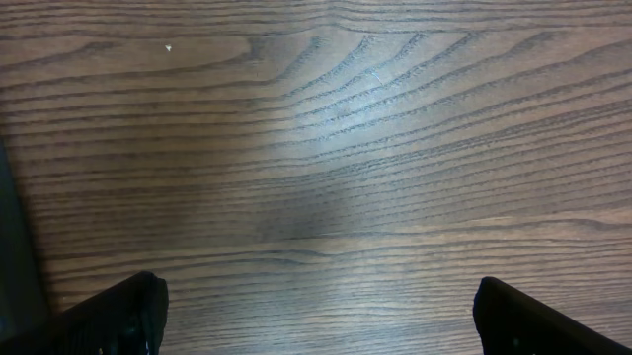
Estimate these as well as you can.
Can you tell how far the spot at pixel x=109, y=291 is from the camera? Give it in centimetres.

roughly 7.8 cm

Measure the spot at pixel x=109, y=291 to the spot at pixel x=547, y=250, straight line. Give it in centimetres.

roughly 26.0 cm

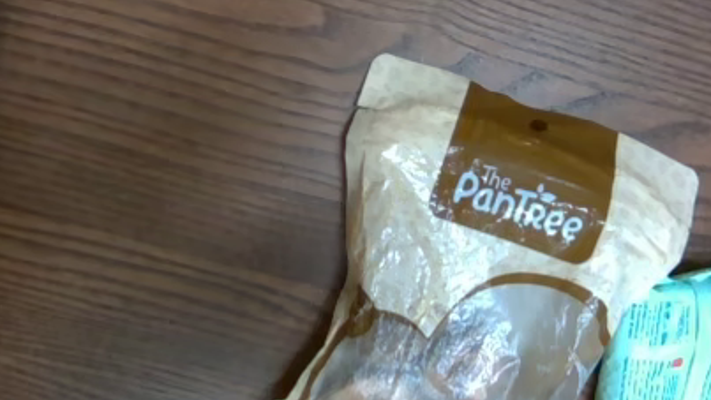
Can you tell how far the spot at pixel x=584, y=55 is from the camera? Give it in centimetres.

roughly 26.8 cm

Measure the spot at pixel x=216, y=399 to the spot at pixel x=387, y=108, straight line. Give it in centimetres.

roughly 15.9 cm

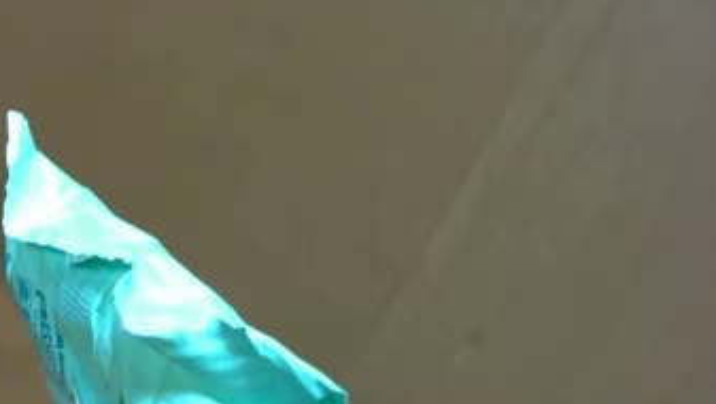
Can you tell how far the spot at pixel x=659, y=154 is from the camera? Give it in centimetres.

roughly 28.6 cm

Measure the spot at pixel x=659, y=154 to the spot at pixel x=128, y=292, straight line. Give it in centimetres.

roughly 25.1 cm

